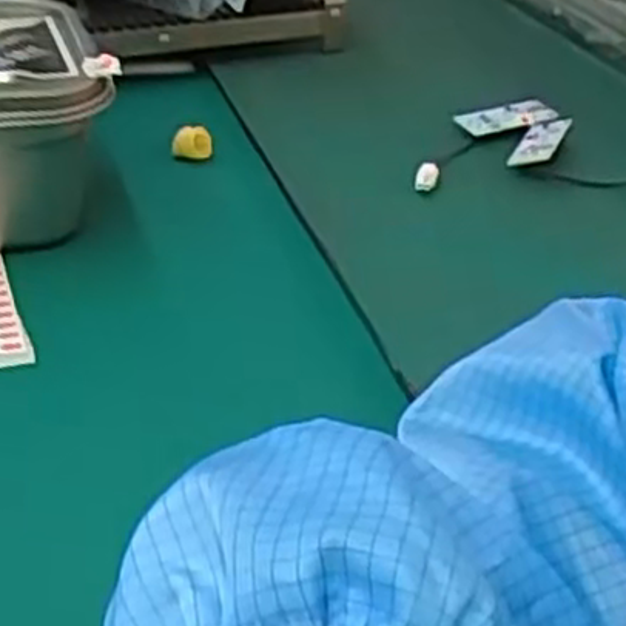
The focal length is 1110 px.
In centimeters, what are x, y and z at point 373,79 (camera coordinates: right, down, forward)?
(4.5, -17.4, 81.9)

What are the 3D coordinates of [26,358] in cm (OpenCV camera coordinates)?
(-12.7, 2.0, 49.0)

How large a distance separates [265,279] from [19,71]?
16.4cm

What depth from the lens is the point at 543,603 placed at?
258 mm

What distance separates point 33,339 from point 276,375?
0.382 feet

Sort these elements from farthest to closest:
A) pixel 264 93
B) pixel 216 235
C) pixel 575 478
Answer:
pixel 264 93 > pixel 216 235 > pixel 575 478

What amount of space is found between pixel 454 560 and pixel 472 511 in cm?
4.6

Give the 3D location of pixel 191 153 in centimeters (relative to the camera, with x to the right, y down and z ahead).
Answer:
(-7.4, -9.8, 67.3)

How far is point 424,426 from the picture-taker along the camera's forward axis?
0.358m

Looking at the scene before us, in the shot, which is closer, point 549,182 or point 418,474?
point 418,474

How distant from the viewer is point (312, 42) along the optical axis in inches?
31.91

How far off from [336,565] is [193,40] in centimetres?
60.8

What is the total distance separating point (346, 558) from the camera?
0.703 ft

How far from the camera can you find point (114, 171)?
0.637 meters

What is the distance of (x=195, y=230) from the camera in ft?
2.007

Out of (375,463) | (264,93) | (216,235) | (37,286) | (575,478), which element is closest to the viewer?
(375,463)

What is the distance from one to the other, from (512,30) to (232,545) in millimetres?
724

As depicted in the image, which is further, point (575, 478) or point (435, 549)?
point (575, 478)

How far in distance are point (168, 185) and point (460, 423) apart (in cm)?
33.5

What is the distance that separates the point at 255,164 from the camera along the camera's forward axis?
69.0 cm

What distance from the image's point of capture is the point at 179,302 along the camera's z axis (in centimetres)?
55.8

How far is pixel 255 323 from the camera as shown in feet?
1.832

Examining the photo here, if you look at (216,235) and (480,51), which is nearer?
(216,235)
